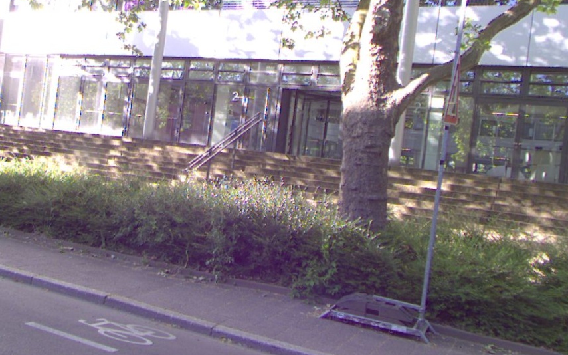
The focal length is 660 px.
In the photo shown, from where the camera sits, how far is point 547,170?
2001cm

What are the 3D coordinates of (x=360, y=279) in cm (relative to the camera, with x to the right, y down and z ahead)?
(90, 120, 837)

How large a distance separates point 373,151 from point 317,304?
2060 millimetres

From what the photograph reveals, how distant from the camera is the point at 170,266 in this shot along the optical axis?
9189mm

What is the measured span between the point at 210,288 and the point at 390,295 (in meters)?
2.20

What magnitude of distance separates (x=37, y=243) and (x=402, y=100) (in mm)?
5843

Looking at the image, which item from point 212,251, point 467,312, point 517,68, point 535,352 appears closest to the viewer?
point 535,352

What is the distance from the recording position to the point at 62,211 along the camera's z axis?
10.3 metres

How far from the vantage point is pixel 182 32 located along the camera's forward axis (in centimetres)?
2415

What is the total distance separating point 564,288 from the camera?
27.6 feet

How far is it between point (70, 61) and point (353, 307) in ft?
74.6

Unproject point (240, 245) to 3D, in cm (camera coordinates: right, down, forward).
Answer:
(-60, 89, 898)

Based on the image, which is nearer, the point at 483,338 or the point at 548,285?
the point at 483,338

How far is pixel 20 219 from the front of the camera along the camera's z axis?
1027 cm

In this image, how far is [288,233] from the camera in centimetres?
867

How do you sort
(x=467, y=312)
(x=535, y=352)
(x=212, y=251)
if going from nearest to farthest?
(x=535, y=352) < (x=467, y=312) < (x=212, y=251)

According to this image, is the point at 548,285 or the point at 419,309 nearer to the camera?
the point at 419,309

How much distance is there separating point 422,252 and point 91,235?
485 centimetres

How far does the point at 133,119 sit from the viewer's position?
3148cm

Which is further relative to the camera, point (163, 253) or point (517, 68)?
point (517, 68)

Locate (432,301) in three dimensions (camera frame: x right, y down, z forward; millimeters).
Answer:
(1658, 1374, 8027)

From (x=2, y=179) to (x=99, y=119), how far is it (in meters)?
14.7

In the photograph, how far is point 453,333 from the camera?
7.84 metres
